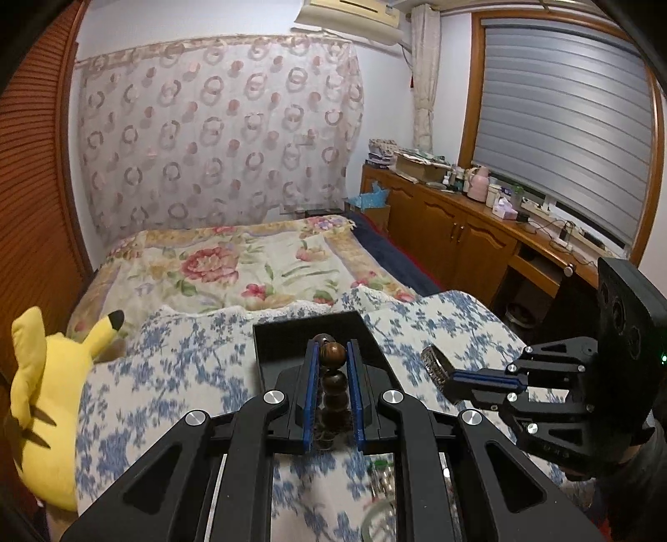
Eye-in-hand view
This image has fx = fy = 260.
From the lens, the point at (143, 119) is about 114.2 centimeters away.
Looking through the camera, the point at (392, 332) is about 36.6 centimeters away.
The distance from the camera to the point at (246, 101) exceeds that to the point at (530, 148) by 29.1 centimeters.
Relative to the camera, the point at (241, 307) sits at a depth of 75.7 centimeters.
From the lens, the point at (498, 164) is about 142.2 centimeters away.
The point at (373, 134) appears at a camera distance of 201.0 centimeters.
